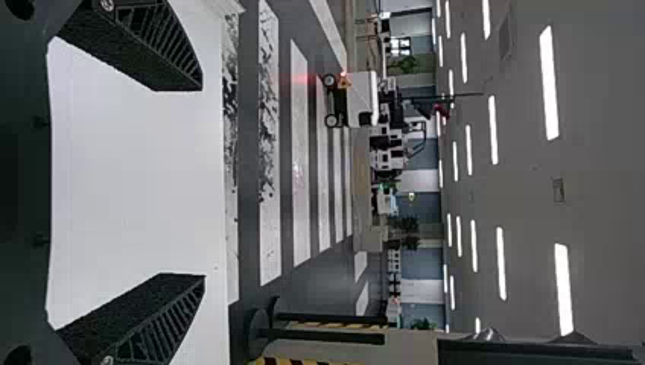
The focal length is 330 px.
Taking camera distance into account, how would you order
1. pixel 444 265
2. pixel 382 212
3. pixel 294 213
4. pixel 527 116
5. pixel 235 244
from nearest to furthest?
pixel 235 244
pixel 294 213
pixel 527 116
pixel 382 212
pixel 444 265

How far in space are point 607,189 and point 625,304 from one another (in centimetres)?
90.9

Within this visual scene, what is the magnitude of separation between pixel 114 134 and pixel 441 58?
12.603 metres

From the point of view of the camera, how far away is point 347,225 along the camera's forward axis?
5.869 m

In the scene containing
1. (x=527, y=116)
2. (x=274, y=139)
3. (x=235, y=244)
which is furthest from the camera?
(x=527, y=116)

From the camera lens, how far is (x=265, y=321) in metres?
2.342

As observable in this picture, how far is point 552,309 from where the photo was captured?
3.775 meters

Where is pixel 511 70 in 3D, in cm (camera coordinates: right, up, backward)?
(279.4, 167.7, -497.7)

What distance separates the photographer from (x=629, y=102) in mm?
2453

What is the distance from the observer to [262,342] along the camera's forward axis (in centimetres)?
228.4

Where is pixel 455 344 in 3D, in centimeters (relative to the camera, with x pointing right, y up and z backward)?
(53.7, -68.8, -137.9)

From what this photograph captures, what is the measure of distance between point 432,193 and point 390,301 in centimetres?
452.7

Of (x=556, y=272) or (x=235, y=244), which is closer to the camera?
(x=235, y=244)

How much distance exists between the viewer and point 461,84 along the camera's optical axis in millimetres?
8613

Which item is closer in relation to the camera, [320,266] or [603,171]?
[603,171]

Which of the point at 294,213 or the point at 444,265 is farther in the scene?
the point at 444,265

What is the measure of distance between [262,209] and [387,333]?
1.401 metres

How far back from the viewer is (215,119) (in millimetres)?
560

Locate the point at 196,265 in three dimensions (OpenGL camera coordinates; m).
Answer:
(-0.196, -0.127, -0.495)

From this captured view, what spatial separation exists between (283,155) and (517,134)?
3696 mm

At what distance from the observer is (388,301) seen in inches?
486.64

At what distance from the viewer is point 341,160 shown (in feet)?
18.231

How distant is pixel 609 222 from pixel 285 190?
273.6 centimetres
